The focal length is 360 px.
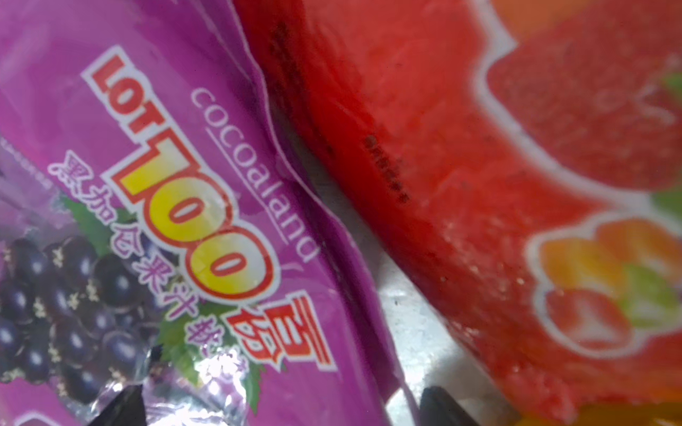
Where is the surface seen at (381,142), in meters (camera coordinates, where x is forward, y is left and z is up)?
(0.076, -0.008, 0.014)

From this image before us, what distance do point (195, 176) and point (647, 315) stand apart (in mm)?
85

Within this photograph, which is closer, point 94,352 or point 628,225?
point 628,225

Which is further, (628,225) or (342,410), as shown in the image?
(342,410)

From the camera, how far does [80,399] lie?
100mm

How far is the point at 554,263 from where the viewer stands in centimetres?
6.9

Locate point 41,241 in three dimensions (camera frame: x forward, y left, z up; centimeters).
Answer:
(8.8, 8.4, -0.7)

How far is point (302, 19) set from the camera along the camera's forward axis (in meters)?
0.073

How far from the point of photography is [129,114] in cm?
7.2

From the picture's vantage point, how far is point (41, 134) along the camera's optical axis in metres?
0.076

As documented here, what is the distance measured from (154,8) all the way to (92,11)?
1.3 centimetres

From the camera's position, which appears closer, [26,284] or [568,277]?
[568,277]

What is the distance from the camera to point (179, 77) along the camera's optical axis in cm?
7.1

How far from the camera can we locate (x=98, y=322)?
0.301ft

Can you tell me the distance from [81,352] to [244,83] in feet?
0.286

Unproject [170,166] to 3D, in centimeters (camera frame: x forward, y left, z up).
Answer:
(7.5, 3.9, 1.0)

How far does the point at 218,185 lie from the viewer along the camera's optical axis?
0.075 m

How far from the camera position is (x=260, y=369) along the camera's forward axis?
9.1 centimetres

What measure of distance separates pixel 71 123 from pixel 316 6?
0.200 ft

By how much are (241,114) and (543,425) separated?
4.74 inches

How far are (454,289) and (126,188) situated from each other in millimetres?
79
